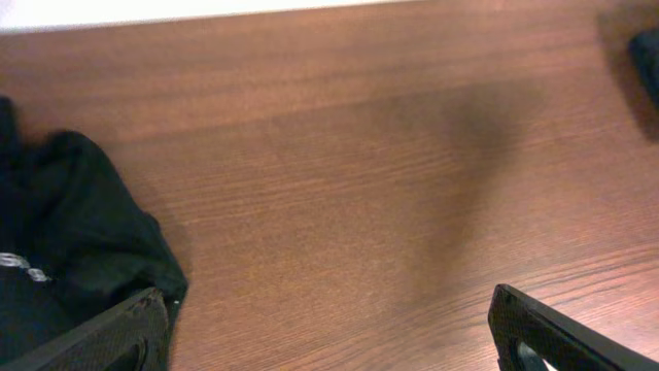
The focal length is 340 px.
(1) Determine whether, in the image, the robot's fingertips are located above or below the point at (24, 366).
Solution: above
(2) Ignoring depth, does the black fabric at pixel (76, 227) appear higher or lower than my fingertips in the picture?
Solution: higher
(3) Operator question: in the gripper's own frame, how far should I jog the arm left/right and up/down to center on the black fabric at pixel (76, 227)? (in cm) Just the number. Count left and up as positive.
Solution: +20.9, -7.8
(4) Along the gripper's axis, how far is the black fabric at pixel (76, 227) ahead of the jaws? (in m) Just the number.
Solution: 0.159
